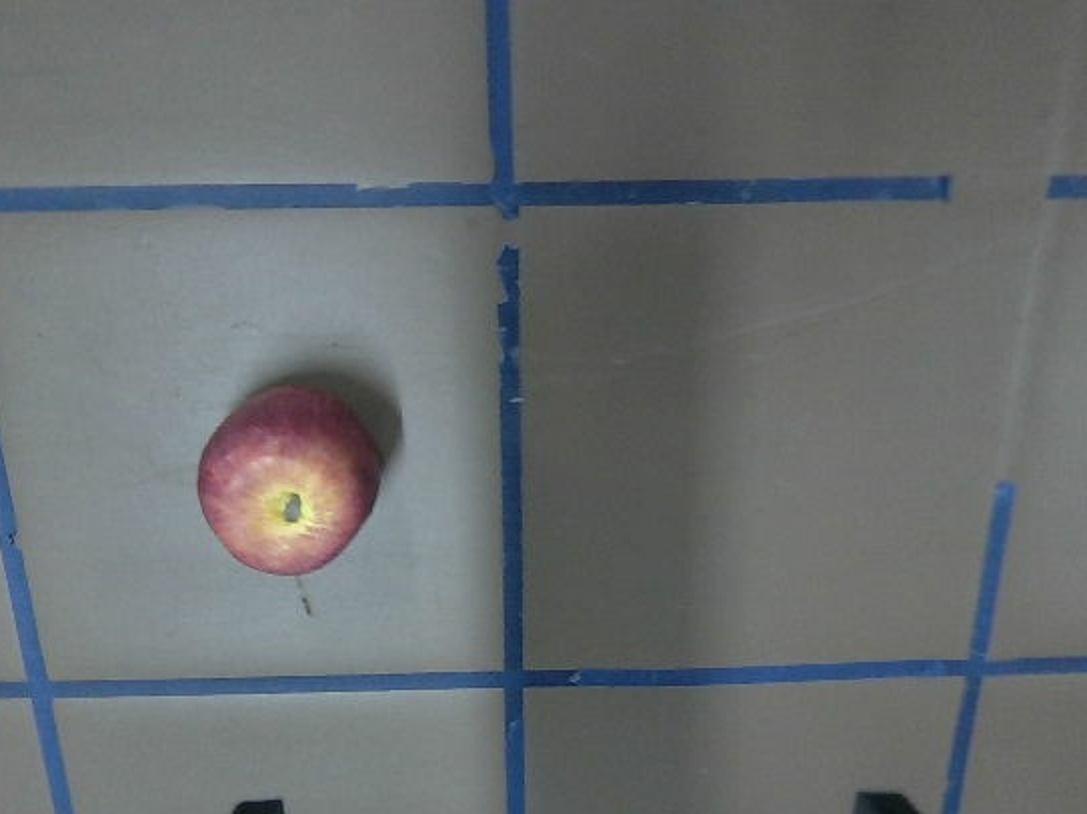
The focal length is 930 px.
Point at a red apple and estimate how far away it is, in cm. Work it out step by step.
Pixel: (289, 471)
Edge pixels: (225, 544), (353, 415)
Apparent size = √((353 − 225)² + (544 − 415)²) = 182 px
Real size ≈ 7.5 cm
Depth = focal length × real size / apparent size = 930 × 7.5 / 182 = 38.3 cm
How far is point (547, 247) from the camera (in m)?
0.402
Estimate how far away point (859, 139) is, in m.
0.390
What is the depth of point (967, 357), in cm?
42.3
